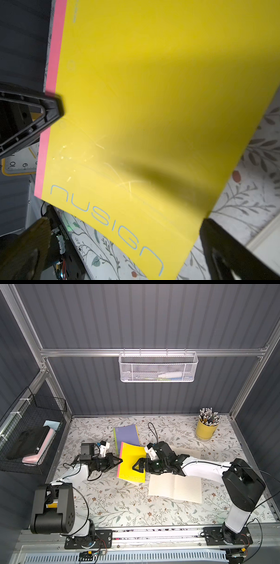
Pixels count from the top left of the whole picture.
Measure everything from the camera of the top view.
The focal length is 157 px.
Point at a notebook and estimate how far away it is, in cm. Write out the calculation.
Location: (151, 97)
Opposite edges: (50, 40), (247, 145)
Size in pixels = √((247 − 50)² + (145 − 40)²) = 223 px
Actual size ≈ 14.4 cm
Depth = focal length × actual size ÷ size in pixels = 157 × 14.4 ÷ 223 = 10.1 cm
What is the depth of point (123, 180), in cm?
12.2
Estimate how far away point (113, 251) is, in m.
0.24
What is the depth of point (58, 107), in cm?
12.4
